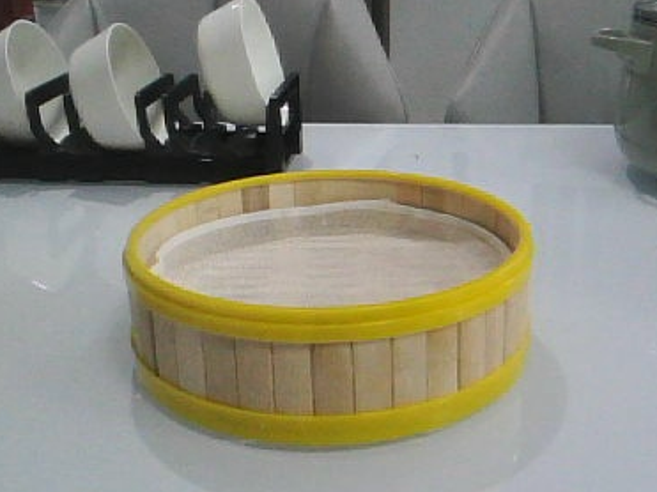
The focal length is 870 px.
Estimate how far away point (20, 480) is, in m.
0.386
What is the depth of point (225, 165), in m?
0.755
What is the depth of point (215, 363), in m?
0.397
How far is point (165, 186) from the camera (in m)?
0.758
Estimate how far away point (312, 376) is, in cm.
38.8
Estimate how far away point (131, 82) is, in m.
0.830
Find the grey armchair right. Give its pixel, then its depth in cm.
(539, 50), 108.3 cm
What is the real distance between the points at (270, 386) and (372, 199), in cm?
21.7
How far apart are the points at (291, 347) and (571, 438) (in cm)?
14.1
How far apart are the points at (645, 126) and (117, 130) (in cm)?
44.1
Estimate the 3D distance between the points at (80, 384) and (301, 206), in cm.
18.9
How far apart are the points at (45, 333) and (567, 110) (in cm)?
74.9
